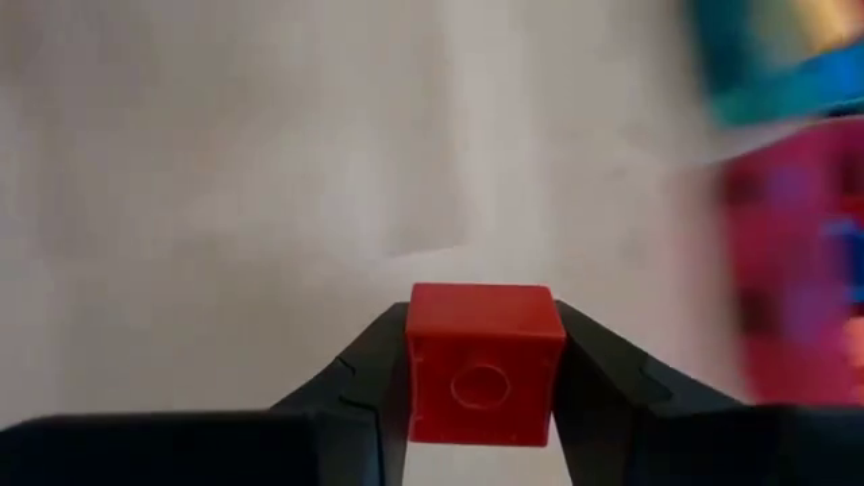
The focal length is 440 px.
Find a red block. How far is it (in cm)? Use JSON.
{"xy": [483, 331], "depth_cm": 8.3}
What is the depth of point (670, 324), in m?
0.271
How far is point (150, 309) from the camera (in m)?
0.187
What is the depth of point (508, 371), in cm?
8.7
